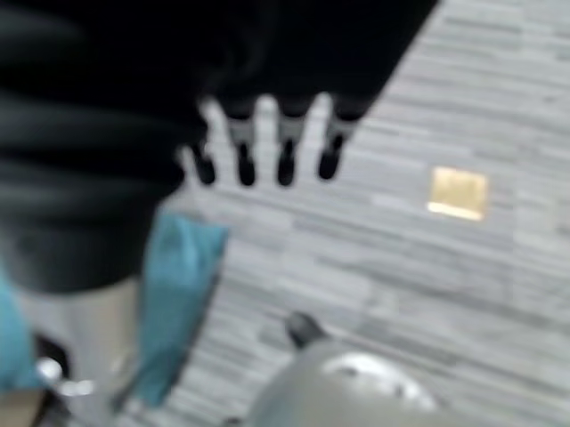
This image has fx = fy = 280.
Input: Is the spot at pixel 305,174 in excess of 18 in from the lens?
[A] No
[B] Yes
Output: [B]
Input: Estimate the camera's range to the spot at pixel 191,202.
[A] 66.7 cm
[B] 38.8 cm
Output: [A]
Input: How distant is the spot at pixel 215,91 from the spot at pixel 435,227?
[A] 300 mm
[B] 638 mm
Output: [B]
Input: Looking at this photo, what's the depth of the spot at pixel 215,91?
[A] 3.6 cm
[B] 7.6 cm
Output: [B]
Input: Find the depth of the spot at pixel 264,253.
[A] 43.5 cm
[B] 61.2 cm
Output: [B]
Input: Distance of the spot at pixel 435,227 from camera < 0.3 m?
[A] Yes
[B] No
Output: [B]
